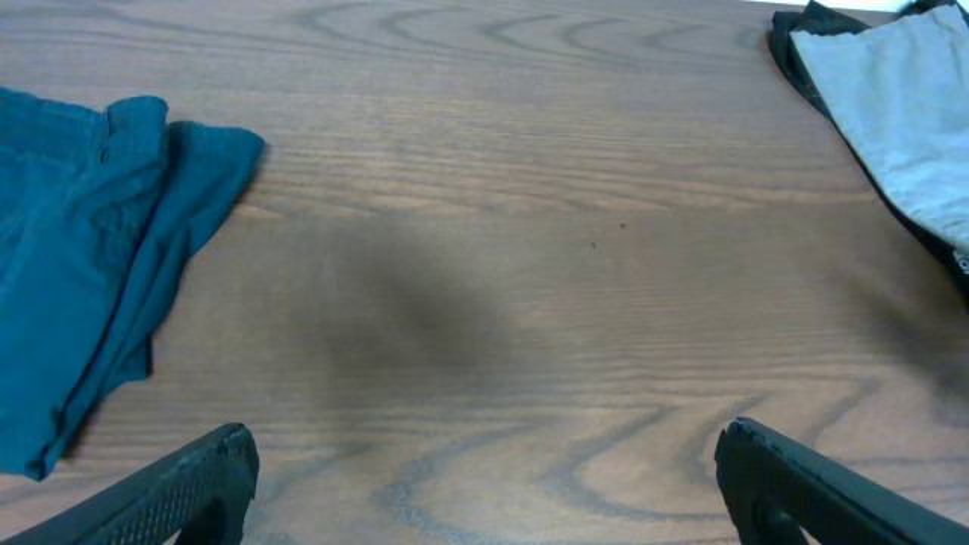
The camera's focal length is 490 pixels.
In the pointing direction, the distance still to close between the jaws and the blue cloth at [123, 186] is 23.8 centimeters.
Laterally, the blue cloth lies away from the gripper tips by 23.7 centimeters to the left.
